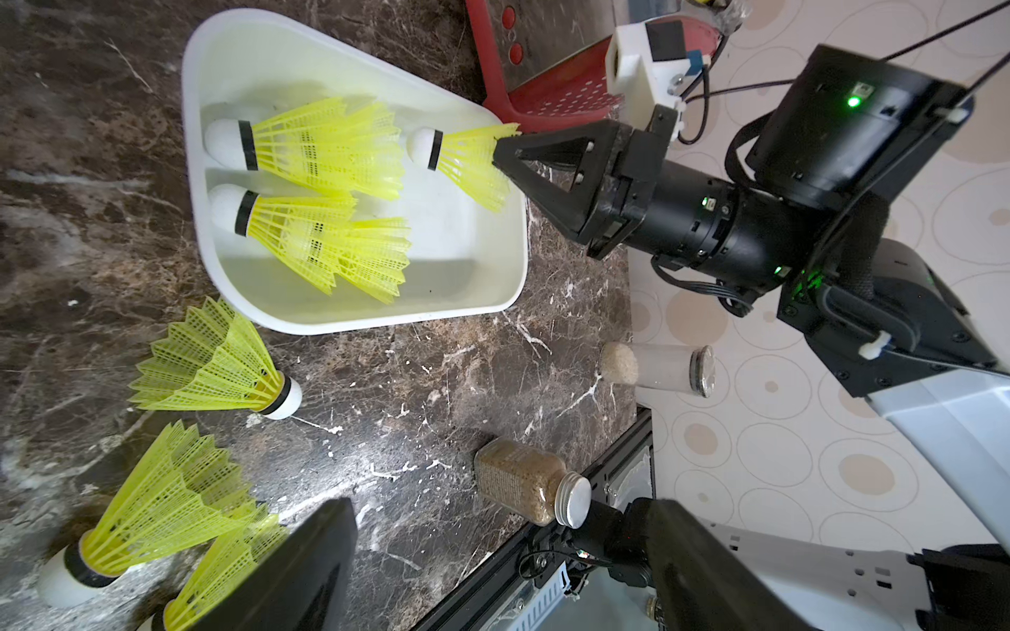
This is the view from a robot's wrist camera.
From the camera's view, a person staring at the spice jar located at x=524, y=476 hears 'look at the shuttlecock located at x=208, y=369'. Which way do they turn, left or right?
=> left
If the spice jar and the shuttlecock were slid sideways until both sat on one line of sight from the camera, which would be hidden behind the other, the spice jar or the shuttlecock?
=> the spice jar
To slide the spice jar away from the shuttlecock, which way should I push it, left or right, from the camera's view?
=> right
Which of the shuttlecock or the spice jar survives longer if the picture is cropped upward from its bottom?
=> the shuttlecock
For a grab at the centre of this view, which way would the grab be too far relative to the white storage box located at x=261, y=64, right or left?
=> right
